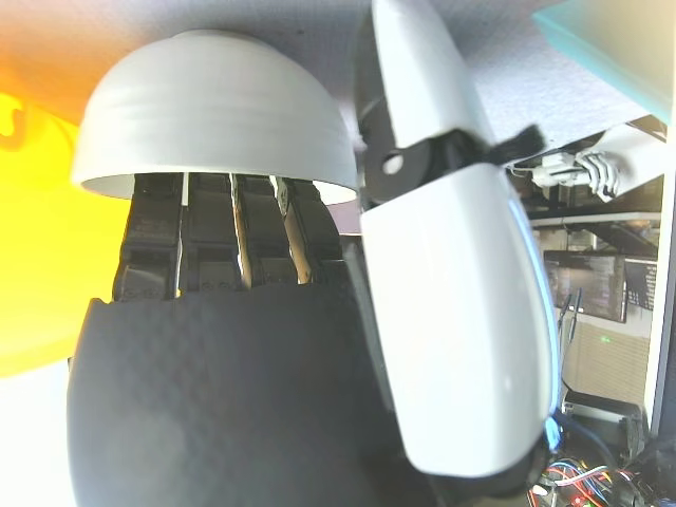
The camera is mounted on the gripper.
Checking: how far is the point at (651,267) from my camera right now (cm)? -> 138.0 centimetres
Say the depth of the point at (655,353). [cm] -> 36.5 centimetres
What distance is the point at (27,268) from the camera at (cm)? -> 15.6 centimetres
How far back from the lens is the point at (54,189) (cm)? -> 17.4 centimetres
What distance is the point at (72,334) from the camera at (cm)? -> 17.1 centimetres
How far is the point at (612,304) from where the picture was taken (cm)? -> 167.5 centimetres
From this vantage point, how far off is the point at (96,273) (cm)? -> 18.9 centimetres
